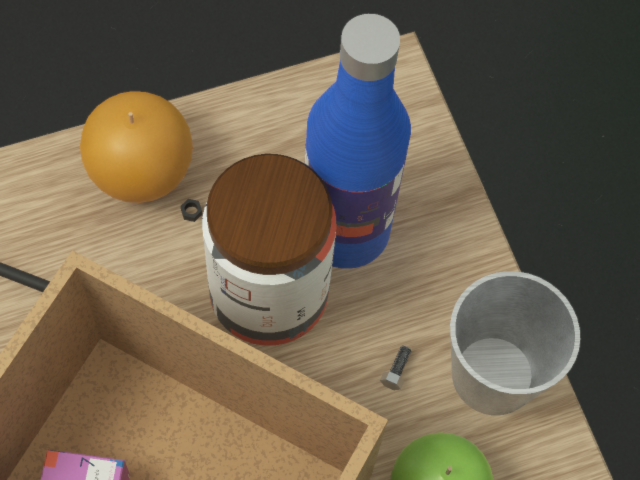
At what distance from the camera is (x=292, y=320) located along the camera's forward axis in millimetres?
807

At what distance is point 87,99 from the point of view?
1.85m

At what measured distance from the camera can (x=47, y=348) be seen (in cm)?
75.5

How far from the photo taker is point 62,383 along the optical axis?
81.3 centimetres

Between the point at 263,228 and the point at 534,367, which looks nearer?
the point at 263,228

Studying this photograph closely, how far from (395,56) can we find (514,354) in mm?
256

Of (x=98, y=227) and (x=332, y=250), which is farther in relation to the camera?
(x=98, y=227)

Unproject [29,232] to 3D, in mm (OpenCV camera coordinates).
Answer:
(-192, -5, 873)

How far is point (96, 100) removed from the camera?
1.85 metres

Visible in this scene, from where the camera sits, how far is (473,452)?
0.77 m

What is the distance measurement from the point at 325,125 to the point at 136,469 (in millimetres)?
246

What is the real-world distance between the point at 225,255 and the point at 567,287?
1095 mm

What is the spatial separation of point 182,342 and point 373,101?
178 millimetres

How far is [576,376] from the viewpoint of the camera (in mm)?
1713

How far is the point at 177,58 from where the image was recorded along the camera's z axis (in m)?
1.89

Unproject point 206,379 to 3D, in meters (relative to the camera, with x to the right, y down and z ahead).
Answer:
(-0.068, 0.084, 0.793)

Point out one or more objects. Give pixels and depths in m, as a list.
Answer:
- jar (269,248): 0.734 m
- bolt (396,370): 0.833 m
